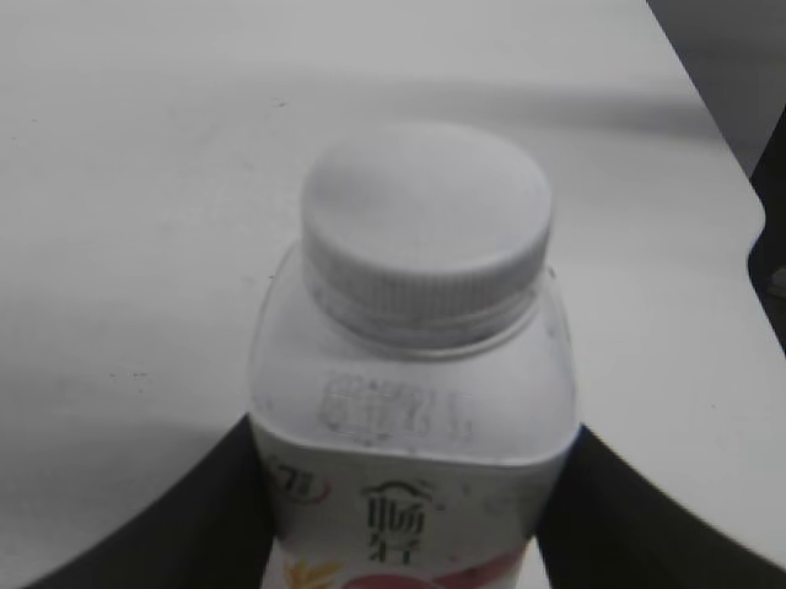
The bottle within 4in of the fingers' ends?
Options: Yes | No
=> Yes
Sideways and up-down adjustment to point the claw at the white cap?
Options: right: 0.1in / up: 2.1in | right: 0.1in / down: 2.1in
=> right: 0.1in / up: 2.1in
